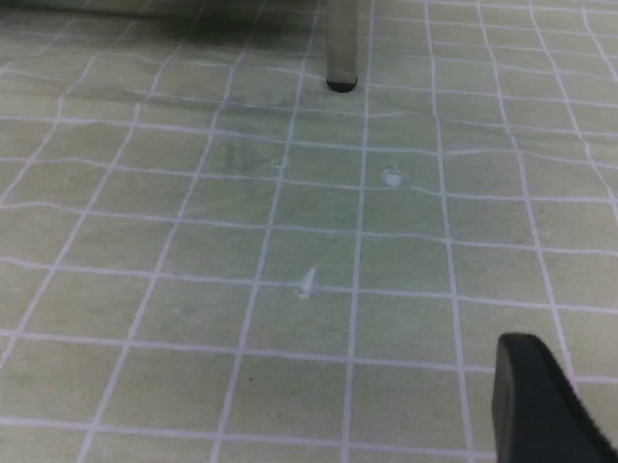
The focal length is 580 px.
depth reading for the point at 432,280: 31.8 cm
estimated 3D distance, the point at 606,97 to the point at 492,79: 9.2 cm
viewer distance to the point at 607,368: 27.3 cm
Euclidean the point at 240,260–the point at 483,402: 15.3 cm
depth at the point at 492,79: 48.7 cm
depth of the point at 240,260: 33.5 cm
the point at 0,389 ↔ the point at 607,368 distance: 28.5 cm
